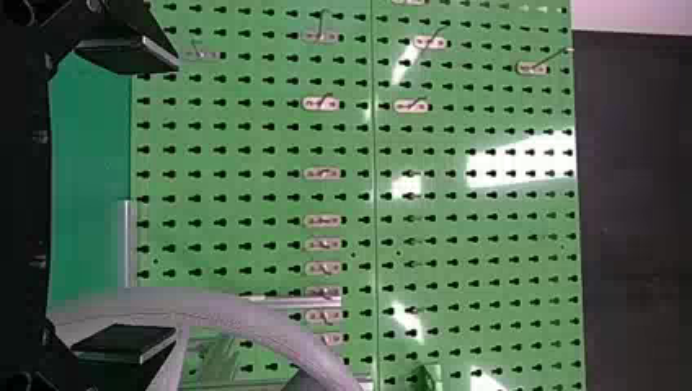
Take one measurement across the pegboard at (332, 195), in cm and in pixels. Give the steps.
Real span ≈ 99.3 cm
Endpoints: (133, 195), (576, 195)
Span in pixels = 576 − 133 = 443 px
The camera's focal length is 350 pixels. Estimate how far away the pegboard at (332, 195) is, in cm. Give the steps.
Depth = focal length × real span / span in pixels = 350 × 99.3 / 443 = 78.5 cm
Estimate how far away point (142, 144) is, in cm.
70.6
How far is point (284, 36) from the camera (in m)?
0.756
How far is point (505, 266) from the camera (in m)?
0.808
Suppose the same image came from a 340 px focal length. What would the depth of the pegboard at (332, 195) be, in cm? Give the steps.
Depth = focal length × real span / span in pixels = 340 × 99.3 / 443 = 76.2 cm
